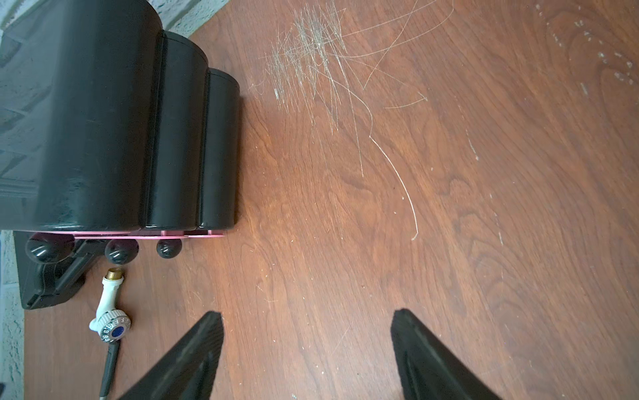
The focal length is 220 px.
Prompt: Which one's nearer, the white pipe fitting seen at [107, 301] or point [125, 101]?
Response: Point [125, 101].

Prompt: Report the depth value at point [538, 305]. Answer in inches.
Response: Approx. 7.1 in.

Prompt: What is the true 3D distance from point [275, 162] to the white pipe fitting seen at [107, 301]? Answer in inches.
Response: Approx. 14.3 in.

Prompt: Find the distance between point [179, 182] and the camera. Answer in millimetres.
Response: Approx. 227 mm.

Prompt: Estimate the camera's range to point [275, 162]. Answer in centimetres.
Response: Approx. 29.4 cm.

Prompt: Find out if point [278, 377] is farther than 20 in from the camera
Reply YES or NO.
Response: NO.

